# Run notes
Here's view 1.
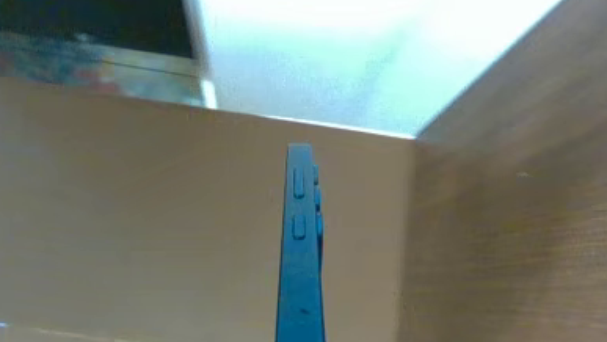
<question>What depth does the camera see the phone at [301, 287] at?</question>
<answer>97 mm</answer>
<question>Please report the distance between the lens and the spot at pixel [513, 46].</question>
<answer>597 mm</answer>
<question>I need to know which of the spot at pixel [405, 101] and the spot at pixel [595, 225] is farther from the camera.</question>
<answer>the spot at pixel [405, 101]</answer>
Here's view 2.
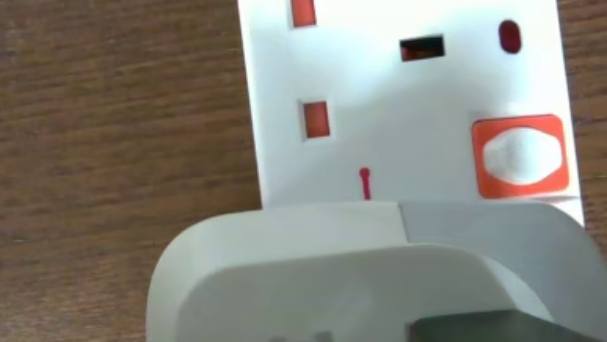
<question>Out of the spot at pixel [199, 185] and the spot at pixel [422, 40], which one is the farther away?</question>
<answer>the spot at pixel [199, 185]</answer>
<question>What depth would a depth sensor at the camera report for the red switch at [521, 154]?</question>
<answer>108 mm</answer>
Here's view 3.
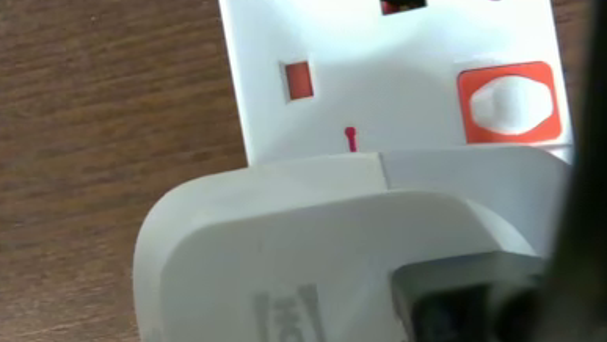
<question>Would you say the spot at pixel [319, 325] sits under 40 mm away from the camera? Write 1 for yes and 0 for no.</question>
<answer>0</answer>
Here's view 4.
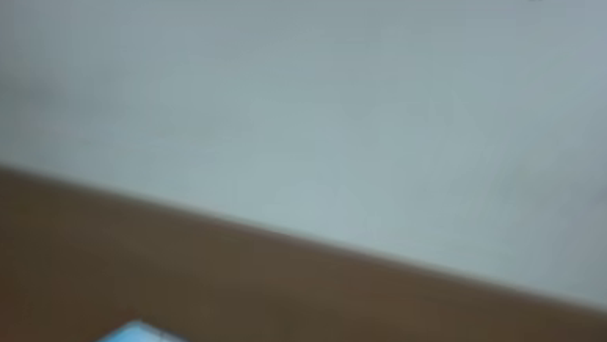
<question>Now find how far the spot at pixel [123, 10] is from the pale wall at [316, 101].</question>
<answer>294 mm</answer>
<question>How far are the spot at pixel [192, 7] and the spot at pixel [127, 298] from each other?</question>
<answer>379 mm</answer>
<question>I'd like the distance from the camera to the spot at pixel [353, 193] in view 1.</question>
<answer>857 mm</answer>
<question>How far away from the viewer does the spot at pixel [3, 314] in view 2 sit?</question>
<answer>140 mm</answer>
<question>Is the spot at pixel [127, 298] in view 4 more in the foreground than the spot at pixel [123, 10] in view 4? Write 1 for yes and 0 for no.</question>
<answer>1</answer>
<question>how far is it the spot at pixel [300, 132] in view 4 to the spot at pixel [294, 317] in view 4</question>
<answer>254 mm</answer>
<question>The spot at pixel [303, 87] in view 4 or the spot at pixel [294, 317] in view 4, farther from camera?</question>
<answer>the spot at pixel [303, 87] in view 4</answer>
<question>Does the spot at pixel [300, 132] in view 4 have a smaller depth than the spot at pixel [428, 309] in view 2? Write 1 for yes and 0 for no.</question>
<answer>0</answer>
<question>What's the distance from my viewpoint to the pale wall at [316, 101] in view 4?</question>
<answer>648 mm</answer>
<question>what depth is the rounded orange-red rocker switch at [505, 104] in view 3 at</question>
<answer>106 mm</answer>
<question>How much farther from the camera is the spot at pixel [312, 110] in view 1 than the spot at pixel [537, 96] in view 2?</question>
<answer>748 mm</answer>
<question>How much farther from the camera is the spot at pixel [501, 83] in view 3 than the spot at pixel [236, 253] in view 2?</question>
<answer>30 mm</answer>
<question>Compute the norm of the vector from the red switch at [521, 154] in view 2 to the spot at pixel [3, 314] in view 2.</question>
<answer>141 mm</answer>
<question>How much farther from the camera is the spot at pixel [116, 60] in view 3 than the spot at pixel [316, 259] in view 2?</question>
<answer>69 mm</answer>
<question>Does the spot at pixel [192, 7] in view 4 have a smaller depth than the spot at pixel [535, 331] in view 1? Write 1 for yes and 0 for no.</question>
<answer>0</answer>
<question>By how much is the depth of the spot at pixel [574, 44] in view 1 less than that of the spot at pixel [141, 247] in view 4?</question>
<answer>138 mm</answer>
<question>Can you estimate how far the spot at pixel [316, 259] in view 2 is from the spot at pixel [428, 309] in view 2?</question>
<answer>18 mm</answer>
